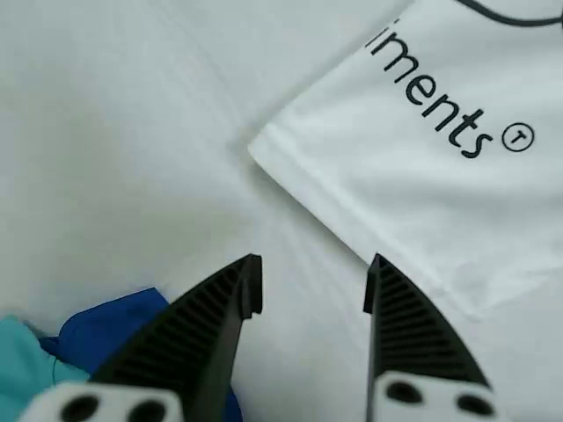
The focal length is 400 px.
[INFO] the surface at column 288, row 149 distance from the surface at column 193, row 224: 0.07m
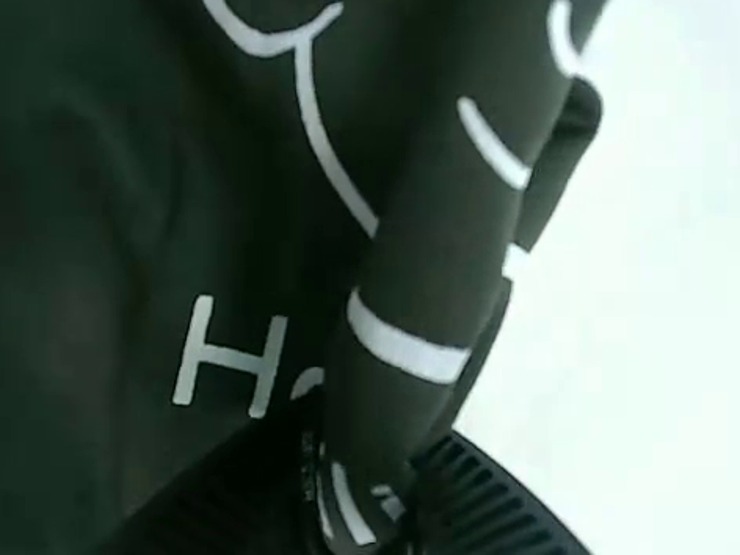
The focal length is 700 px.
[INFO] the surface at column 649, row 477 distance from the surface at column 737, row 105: 0.09m
